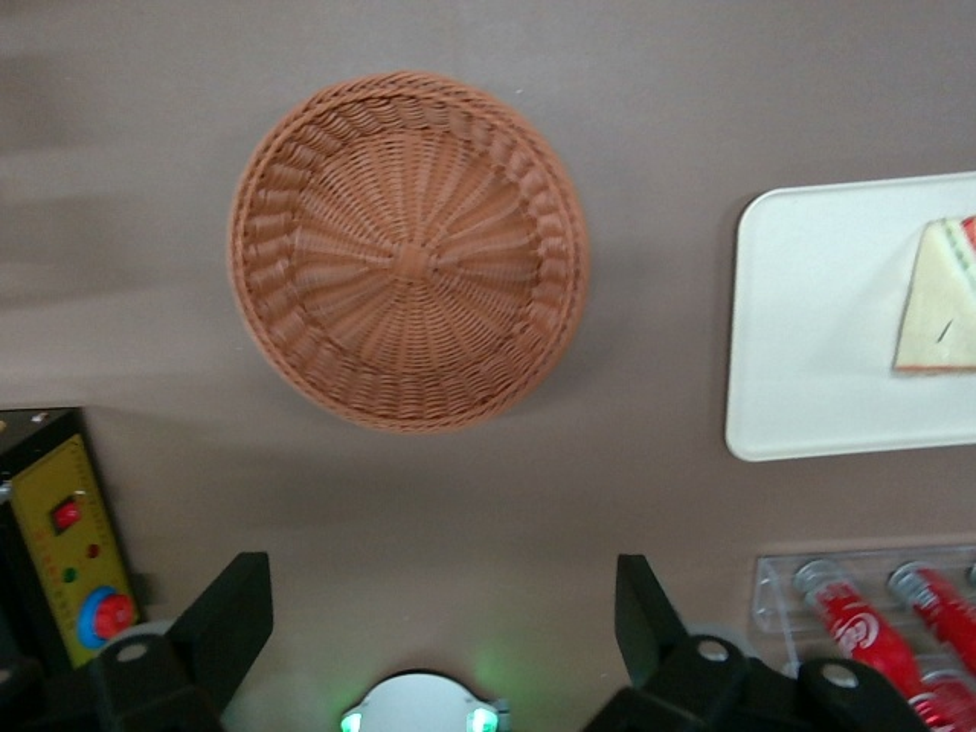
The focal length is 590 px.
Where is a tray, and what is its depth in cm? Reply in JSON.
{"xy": [825, 258], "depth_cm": 53.3}
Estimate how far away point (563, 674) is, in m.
0.713
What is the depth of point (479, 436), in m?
0.598
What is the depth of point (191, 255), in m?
0.531
